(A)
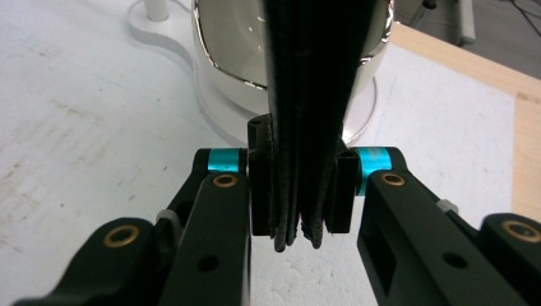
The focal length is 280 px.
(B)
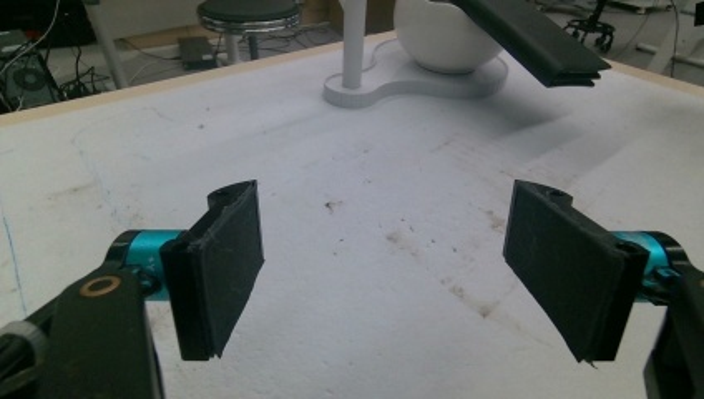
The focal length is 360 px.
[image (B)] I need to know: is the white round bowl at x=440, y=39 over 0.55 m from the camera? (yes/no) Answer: No.
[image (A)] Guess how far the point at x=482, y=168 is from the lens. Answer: 0.246 m from the camera.
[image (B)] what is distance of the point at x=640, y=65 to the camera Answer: Roughly 2.496 m.
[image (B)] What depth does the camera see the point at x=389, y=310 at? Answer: Maybe 0.192 m.
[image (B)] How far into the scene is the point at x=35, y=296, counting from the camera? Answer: The depth is 0.187 m.
